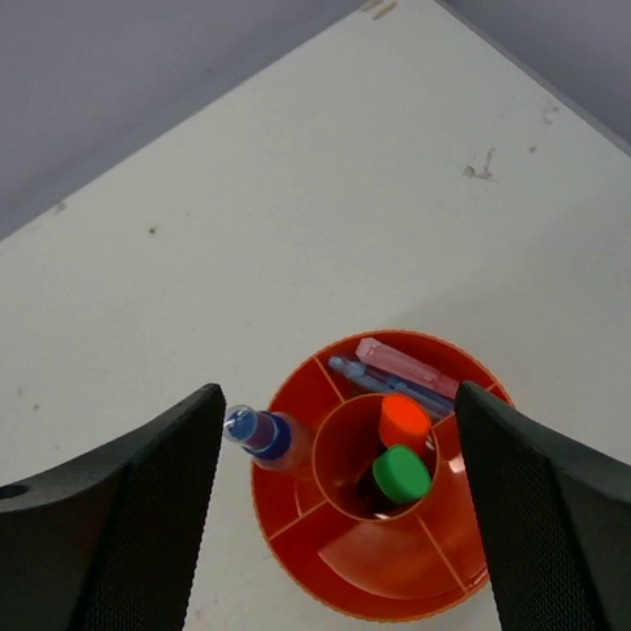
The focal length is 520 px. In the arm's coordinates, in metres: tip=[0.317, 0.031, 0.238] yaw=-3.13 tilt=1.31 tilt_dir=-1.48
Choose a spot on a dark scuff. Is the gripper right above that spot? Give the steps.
Dark scuff: pixel (485, 168)
Going straight down, the gripper lands at: (397, 448)
Error right in the picture: about 0.063 m
Error up in the picture: about 0.256 m
Picture right, in the arm's axes = (cos(yaw), sin(yaw)) = (cos(-3.13), sin(-3.13)) = (-1.000, -0.012)
Picture up, in the arm's axes = (-sin(yaw), cos(yaw)) = (0.012, -1.000)
Move = error right * picture right + error up * picture up = 0.063 * (-1.000, -0.012) + 0.256 * (0.012, -1.000) = (-0.060, -0.257) m
Goal = tip + move = (0.317, 0.031) + (-0.060, -0.257) = (0.257, -0.226) m
Distance to move = sqrt((-0.060)^2 + (-0.257)^2) = 0.264 m
Lined up (within 0.02 m)? 0.264 >= 0.02, so no
